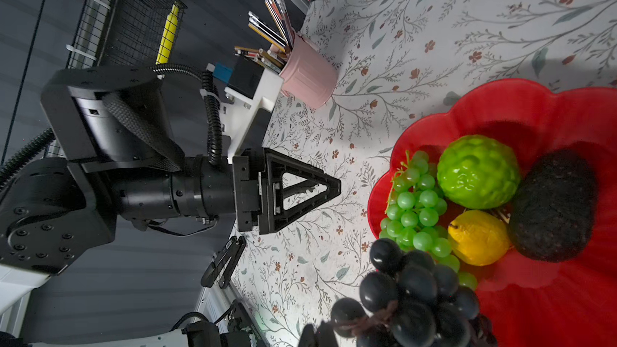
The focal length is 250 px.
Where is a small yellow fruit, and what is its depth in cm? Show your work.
Pixel: (478, 239)
Opposite edges: (461, 259), (494, 217)
Span in pixels = sqrt((494 - 461)^2 + (259 - 217)^2) = 53 px
Actual span: about 4.9 cm
Distance from the camera = focal length * actual span / span in pixels = 250 * 4.9 / 53 = 23.1 cm
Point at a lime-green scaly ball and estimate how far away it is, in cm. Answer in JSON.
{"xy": [478, 178], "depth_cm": 22.5}
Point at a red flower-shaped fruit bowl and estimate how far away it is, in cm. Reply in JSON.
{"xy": [576, 314], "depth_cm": 20.1}
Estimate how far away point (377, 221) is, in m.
0.321
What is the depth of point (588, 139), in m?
0.212
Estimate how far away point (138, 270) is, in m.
0.632
